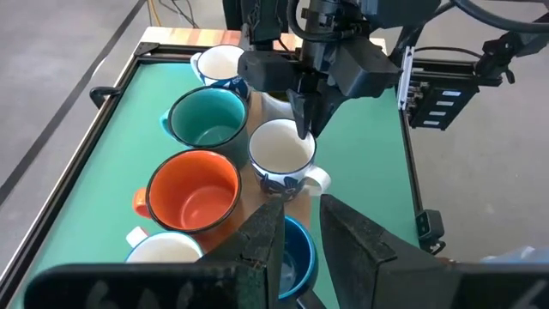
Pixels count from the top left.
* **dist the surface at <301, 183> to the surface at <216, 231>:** 120 mm
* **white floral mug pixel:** <281, 154>
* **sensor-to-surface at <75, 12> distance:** 2457 mm
